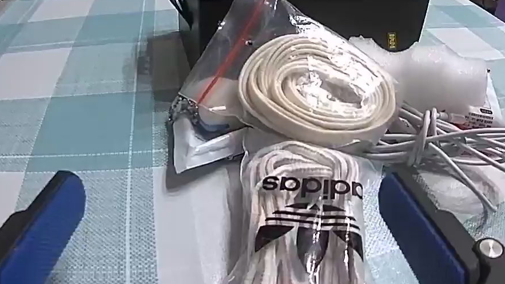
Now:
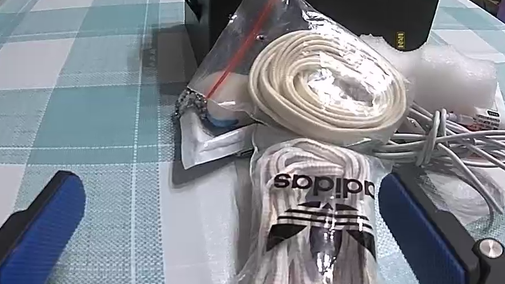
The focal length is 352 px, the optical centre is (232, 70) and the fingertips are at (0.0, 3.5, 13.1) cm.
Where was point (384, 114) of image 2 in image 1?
[372, 115]
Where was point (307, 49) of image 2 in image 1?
[295, 53]
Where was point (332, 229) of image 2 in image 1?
[319, 229]
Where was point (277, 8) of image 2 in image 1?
[264, 14]
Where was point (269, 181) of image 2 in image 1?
[258, 184]
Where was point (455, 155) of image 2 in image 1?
[445, 154]
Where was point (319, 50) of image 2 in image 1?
[306, 54]
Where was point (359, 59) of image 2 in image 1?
[347, 61]
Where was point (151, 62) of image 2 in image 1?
[146, 69]
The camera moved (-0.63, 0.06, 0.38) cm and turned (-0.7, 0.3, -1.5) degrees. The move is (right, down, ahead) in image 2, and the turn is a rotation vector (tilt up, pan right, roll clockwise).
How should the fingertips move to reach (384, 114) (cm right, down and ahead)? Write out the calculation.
Match in image 1: (372, 115)
Lens distortion: too large to triangulate
Estimated depth ~ 16.5 cm
Right of the camera ~ 7.6 cm
Down from the camera ~ 2.2 cm
From the fingertips = (right, down, depth) - fingertips = (7.6, 2.2, 16.5) - (0.0, 3.5, 13.1) = (7.6, -1.3, 3.4) cm
Would closing now pinch that exact spot? no
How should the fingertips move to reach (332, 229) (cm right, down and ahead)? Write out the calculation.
Match in image 1: (319, 229)
Lens distortion: too large to triangulate
Estimated depth ~ 11.3 cm
Right of the camera ~ 3.6 cm
Down from the camera ~ 5.6 cm
From the fingertips = (right, down, depth) - fingertips = (3.6, 5.6, 11.3) - (0.0, 3.5, 13.1) = (3.6, 2.1, -1.8) cm
Would closing now pinch that exact spot? maybe
